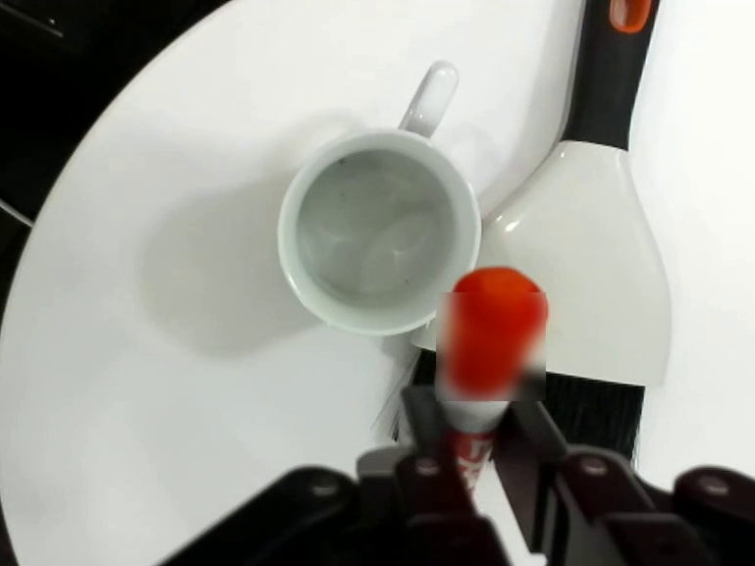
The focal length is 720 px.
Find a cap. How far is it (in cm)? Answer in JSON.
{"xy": [493, 318], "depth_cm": 13.5}
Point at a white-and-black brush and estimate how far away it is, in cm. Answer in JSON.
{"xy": [583, 266], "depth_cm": 41.6}
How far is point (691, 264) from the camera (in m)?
0.436
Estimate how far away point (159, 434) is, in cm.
43.3
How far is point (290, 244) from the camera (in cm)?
32.7
